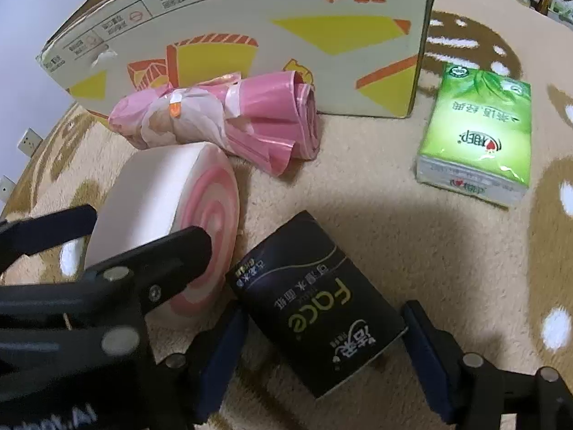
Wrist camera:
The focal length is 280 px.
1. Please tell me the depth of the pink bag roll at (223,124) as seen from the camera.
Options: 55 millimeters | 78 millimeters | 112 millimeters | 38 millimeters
112 millimeters
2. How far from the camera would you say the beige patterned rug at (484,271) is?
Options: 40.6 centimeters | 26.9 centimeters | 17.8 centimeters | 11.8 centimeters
11.8 centimeters
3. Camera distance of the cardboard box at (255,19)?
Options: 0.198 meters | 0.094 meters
0.094 meters
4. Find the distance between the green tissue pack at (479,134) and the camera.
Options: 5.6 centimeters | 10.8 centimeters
10.8 centimeters
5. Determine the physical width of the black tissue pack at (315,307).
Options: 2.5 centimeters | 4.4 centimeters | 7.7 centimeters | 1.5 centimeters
4.4 centimeters
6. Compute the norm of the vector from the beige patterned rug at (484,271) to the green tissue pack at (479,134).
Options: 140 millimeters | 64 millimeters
64 millimeters
